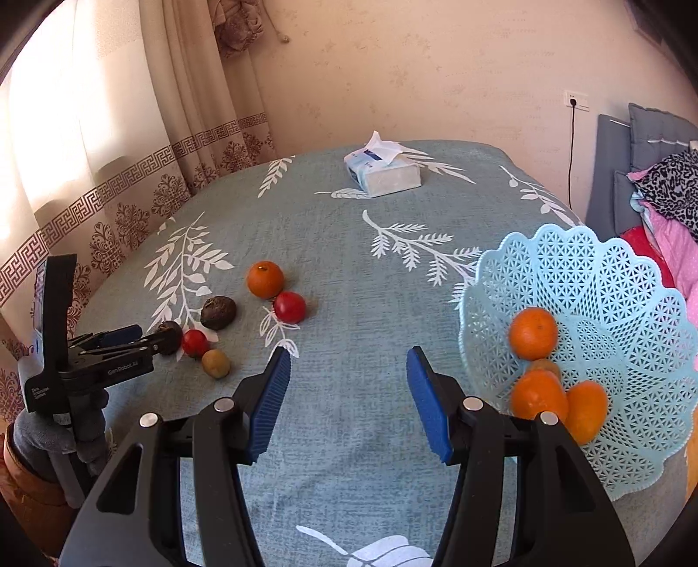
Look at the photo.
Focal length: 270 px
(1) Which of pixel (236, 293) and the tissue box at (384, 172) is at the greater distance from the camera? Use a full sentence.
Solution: Of pixel (236, 293) and the tissue box at (384, 172), the one sitting further away is the tissue box at (384, 172).
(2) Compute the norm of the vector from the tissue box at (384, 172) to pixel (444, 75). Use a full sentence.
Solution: Taking depth into account, the tissue box at (384, 172) and pixel (444, 75) are 0.927 metres apart.
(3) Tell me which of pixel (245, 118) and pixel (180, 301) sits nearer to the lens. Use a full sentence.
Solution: Looking at pixel (245, 118) and pixel (180, 301), what sits nearer the lens is pixel (180, 301).
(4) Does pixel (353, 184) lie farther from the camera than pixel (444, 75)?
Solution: No.
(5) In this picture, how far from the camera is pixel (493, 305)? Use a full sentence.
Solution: The range from the camera to pixel (493, 305) is 0.178 metres.
